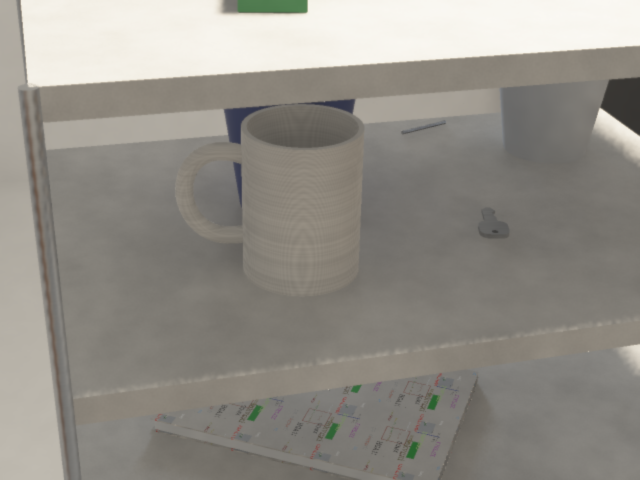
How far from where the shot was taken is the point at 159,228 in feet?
2.138

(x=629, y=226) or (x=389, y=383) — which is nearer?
(x=629, y=226)

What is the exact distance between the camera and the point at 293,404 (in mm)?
734

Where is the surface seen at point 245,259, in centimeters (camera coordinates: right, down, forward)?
(-4.2, 1.1, 59.8)

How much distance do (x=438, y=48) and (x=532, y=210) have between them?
0.757 ft

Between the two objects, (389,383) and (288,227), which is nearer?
(288,227)

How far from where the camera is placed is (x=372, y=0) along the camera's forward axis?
1.802ft

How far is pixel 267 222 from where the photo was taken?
1.865 ft

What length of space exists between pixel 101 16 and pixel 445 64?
170mm

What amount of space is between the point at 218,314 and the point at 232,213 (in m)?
0.120

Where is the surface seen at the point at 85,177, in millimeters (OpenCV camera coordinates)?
(-157, -42, 715)

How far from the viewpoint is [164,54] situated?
0.465 metres

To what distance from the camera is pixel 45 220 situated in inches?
17.65

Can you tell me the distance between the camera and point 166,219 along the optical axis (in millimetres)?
663

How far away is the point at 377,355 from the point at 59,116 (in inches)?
7.88

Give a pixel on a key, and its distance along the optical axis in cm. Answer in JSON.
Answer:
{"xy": [492, 226], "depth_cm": 65.7}

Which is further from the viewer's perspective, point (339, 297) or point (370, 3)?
point (339, 297)

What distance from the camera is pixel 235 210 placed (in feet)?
2.217
